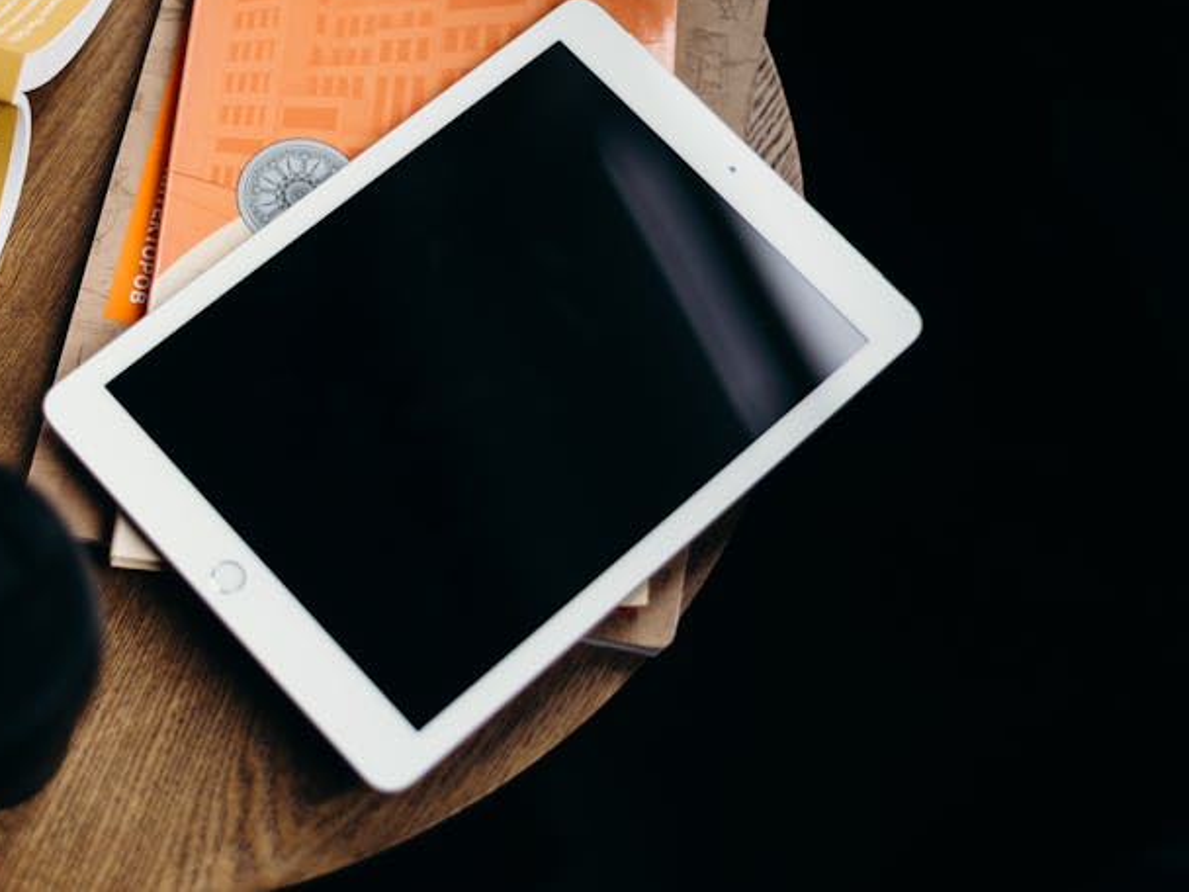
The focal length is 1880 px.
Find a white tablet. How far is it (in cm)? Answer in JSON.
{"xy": [480, 388], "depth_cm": 60.1}
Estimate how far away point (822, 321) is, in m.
0.62
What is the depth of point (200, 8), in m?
0.65
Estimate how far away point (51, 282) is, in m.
0.64
